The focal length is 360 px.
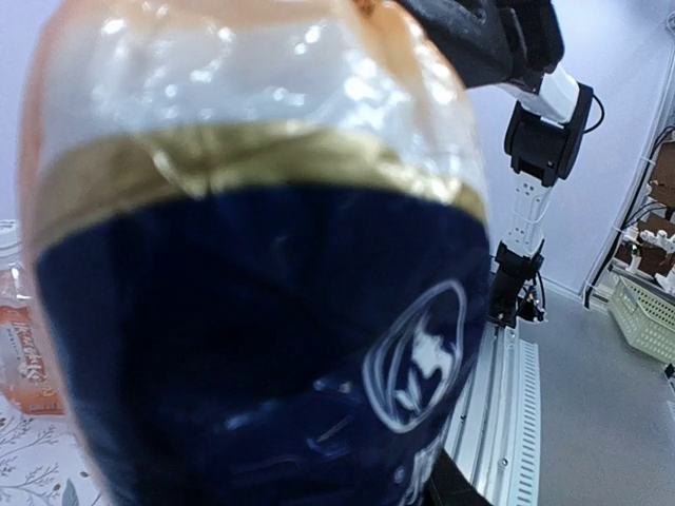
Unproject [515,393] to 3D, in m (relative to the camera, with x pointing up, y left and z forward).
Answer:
(-0.207, -0.257, 0.439)

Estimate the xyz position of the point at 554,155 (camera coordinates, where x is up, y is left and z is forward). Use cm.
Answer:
(11.6, -27.3, 38.0)

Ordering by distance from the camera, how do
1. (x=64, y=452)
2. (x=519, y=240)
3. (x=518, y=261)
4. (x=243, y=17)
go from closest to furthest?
(x=243, y=17) → (x=64, y=452) → (x=519, y=240) → (x=518, y=261)

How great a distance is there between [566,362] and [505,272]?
0.21 meters

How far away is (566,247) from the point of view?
76.2cm

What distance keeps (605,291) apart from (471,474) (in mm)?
1073

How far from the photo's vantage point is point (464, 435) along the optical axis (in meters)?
0.37

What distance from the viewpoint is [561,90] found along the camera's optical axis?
301 millimetres

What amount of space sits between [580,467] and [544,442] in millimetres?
65

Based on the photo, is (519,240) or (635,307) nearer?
(519,240)

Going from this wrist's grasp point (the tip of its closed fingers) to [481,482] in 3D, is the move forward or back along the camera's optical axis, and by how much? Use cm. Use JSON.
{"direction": "back", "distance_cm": 3.6}

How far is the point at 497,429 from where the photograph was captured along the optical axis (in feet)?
1.24

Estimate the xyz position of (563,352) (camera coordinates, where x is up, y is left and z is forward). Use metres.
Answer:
(-0.191, -0.420, 0.548)

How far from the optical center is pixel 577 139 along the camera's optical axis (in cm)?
35.4

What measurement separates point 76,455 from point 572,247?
1.00 metres

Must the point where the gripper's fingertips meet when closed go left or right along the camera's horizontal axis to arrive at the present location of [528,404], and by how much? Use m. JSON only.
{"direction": "right", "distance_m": 0.274}

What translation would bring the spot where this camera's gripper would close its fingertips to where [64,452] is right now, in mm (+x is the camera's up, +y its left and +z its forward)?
(-140, 253, 140)

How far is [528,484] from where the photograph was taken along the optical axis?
1.003ft

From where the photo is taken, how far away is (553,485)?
0.30 metres

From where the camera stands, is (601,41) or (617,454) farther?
(601,41)

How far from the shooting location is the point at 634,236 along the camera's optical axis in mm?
1002

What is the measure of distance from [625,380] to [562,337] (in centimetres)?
16.3

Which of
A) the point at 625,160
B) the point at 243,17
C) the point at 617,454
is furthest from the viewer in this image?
the point at 625,160

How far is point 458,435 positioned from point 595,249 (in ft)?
2.16

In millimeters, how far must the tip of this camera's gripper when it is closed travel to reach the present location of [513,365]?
506

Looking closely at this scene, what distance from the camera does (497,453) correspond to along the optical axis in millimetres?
343
